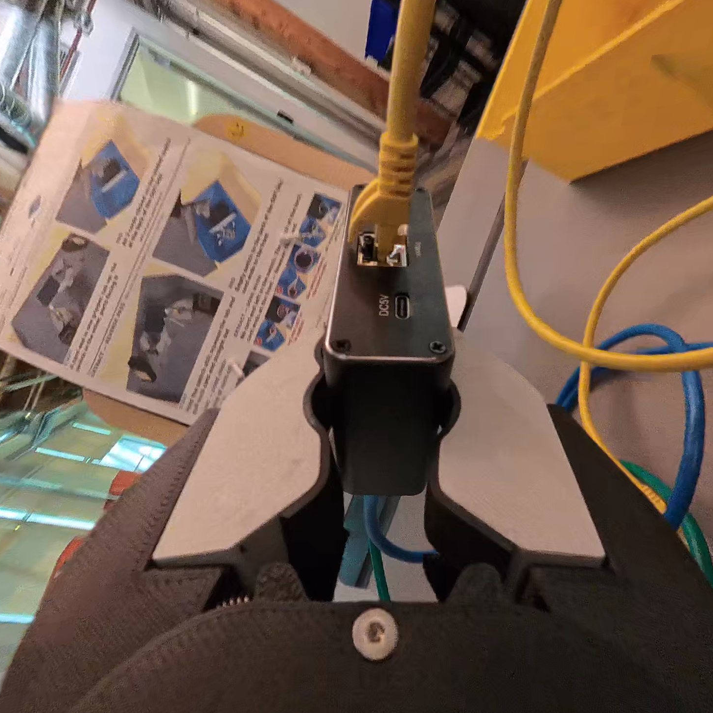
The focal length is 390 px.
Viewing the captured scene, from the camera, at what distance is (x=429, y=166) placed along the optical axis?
118.99 inches

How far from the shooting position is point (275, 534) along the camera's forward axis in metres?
0.067

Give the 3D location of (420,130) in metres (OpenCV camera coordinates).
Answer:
(0.482, -1.625, 2.833)

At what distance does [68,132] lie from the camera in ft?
1.541

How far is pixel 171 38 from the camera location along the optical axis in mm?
3526

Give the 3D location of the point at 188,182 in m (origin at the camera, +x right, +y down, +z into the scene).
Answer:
(-0.168, -0.177, 0.421)

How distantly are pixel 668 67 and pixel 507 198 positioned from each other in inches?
4.39

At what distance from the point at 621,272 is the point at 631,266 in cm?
3.1

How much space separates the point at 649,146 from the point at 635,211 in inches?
1.97

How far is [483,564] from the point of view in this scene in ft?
0.192

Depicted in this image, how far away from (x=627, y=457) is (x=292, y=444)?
0.231m

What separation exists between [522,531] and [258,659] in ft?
0.141

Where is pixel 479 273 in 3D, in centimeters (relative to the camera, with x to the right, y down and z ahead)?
(14.7, -9.7, 45.4)

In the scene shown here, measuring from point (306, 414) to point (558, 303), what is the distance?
0.984 ft

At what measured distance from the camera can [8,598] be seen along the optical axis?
139.72 inches

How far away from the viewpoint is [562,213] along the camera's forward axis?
0.358 m

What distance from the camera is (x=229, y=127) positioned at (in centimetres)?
42.4

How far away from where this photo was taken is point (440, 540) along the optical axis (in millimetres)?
73
